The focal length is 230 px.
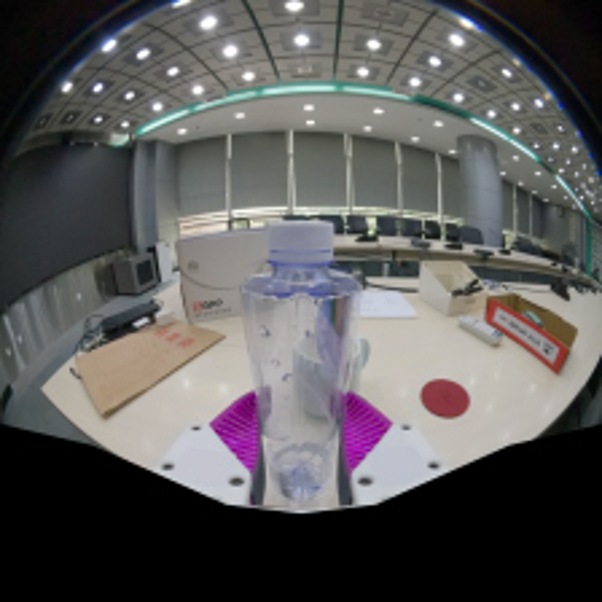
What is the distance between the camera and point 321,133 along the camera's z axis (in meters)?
4.348

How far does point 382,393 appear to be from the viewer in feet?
1.074

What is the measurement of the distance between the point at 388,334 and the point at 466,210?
4.737 metres

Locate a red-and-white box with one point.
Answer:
(533,329)

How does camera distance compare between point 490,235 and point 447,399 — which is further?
point 490,235

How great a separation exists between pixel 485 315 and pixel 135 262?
13.622 feet

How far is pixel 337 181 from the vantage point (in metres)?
4.823

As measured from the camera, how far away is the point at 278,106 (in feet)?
9.551

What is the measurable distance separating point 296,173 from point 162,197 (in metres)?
2.945

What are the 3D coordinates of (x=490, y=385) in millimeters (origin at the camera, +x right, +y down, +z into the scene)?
(337, 154, 292)

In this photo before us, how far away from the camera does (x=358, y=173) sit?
479.5 centimetres

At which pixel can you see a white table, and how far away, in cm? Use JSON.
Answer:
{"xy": [404, 364], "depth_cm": 39.5}

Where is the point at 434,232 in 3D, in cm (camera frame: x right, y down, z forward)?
(333.3, -170.4, 510.6)

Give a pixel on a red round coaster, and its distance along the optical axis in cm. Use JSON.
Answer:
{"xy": [444, 399], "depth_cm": 29.1}

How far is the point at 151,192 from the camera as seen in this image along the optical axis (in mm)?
3553

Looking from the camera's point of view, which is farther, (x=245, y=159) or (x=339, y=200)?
(x=339, y=200)

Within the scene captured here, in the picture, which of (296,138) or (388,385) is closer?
(388,385)

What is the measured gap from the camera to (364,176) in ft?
15.840

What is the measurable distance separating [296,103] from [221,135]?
2.146 m

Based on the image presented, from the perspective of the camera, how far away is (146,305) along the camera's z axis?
2.033ft

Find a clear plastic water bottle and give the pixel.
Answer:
(302, 364)
